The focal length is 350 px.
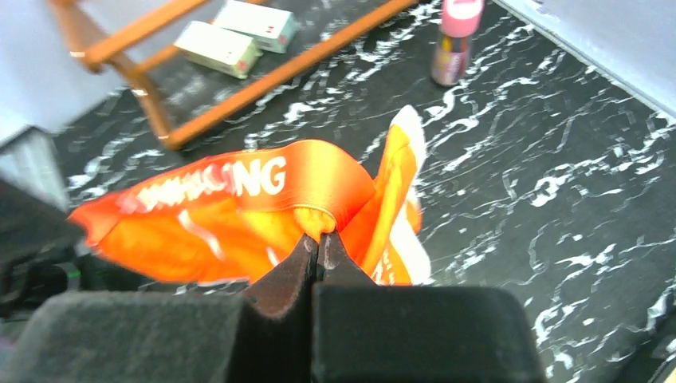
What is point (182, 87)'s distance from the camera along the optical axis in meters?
0.553

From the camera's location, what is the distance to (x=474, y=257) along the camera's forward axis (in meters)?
0.401

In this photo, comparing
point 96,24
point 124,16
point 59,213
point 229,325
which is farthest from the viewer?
point 124,16

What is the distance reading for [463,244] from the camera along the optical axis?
1.340 ft

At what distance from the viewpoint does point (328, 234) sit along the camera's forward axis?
0.134 m

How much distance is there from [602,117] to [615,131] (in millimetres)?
23

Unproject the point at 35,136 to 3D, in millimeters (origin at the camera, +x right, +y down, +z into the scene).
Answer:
(-518, -99, 584)

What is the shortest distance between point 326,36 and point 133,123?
0.343 metres

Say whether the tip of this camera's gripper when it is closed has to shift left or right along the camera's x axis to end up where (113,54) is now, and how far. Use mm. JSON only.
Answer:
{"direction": "left", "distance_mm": 251}

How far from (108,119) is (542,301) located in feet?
2.233

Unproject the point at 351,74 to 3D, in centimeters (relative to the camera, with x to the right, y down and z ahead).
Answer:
(2.0, -18.1, 52.0)

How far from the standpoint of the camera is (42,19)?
0.480m

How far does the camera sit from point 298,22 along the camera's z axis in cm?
56.7

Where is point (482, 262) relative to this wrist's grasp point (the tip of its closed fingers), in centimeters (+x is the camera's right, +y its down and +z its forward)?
(17.4, 6.0, 24.9)

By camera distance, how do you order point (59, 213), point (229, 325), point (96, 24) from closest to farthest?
1. point (229, 325)
2. point (59, 213)
3. point (96, 24)

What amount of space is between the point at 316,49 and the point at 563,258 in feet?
1.403

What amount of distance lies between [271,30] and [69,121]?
15.19 inches

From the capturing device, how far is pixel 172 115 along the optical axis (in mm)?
537

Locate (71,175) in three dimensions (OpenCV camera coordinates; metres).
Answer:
(-0.423, -0.030, 0.541)

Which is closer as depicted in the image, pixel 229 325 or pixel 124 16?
pixel 229 325

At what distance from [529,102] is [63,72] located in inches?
27.66

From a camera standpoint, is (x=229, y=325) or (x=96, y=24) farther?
(x=96, y=24)

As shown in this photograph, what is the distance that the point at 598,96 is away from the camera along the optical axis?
44.5 centimetres

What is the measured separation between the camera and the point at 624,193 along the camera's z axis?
399mm

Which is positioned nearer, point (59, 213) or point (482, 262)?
point (59, 213)

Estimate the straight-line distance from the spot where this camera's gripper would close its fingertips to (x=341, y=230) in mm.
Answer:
9

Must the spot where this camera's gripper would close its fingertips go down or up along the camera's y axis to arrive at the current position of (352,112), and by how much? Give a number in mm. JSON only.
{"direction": "up", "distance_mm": 135}
